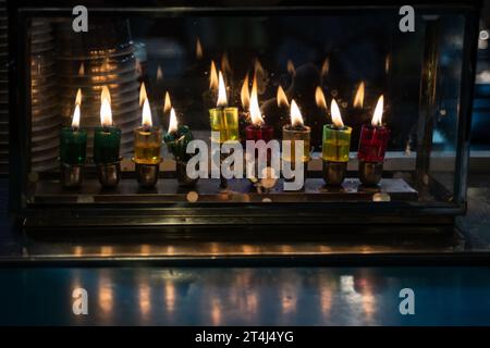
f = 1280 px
[INFO] the lit flame at column 255, row 106 estimated length: 0.05 metres
[INFO] the red glass vial at column 372, row 143 - width: 0.03 metres
[INFO] grip width for the yellow glass vial at column 147, row 146: 0.03 metres
[INFO] distance from the red glass vial at column 372, row 143 to the lit flame at column 255, row 106: 0.13 metres
